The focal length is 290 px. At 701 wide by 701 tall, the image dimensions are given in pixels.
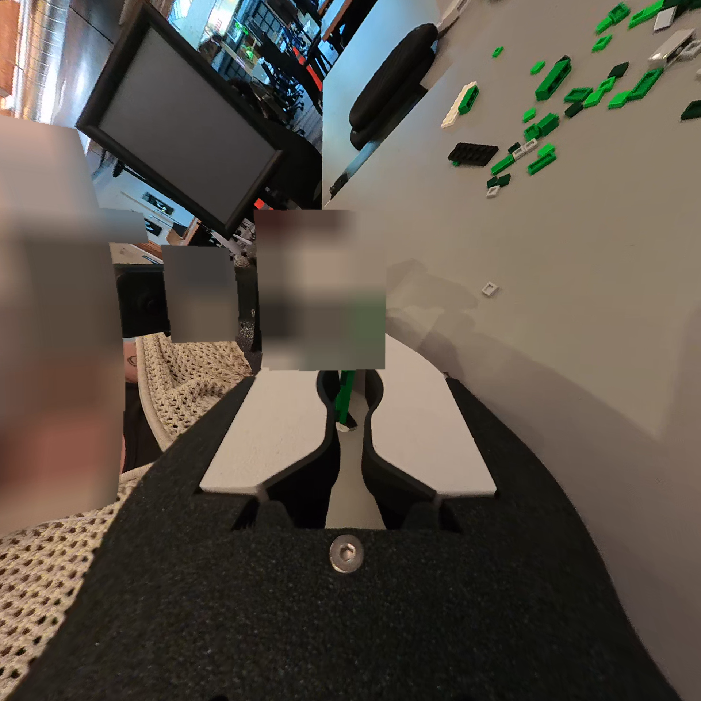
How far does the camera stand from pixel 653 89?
0.559ft

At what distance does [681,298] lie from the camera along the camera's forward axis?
4.92 inches

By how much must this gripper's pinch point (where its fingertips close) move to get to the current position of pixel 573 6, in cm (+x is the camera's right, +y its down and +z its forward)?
(18.8, -28.2, 10.6)

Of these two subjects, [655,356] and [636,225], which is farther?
[636,225]

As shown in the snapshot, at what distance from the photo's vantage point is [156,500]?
6.1 cm

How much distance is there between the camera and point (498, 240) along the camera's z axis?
0.679ft

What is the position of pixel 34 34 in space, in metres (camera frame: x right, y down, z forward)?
(-3.398, -3.402, 3.162)

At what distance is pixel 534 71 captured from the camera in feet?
0.813

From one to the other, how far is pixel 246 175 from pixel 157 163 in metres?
0.171

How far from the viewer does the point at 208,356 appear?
39.7 cm

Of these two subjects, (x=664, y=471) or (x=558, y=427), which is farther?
(x=558, y=427)

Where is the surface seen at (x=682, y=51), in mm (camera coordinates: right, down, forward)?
(185, -167, 164)

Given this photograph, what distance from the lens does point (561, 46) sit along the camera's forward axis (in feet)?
0.785

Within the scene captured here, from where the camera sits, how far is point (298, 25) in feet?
10.740

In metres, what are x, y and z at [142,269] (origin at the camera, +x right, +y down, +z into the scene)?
(-0.127, -0.049, 0.179)

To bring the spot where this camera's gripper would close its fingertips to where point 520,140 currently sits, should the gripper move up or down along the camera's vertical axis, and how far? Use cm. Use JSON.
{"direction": "up", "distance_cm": 15.5}

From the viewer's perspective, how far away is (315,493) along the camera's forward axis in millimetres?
75

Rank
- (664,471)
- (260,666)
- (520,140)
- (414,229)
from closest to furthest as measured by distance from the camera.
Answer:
(260,666) < (664,471) < (520,140) < (414,229)

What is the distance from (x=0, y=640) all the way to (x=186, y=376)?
242mm

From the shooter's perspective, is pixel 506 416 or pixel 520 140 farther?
pixel 520 140

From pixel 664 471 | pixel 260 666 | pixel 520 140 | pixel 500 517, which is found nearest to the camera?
pixel 260 666

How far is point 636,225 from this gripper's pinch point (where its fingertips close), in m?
0.154

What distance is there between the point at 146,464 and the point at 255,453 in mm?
277

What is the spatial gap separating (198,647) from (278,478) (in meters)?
0.028

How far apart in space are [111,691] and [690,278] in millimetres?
209

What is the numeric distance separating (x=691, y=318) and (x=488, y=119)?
250mm

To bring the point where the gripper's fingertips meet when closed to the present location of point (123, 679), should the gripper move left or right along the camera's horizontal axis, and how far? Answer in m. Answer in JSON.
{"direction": "left", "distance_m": 0.029}
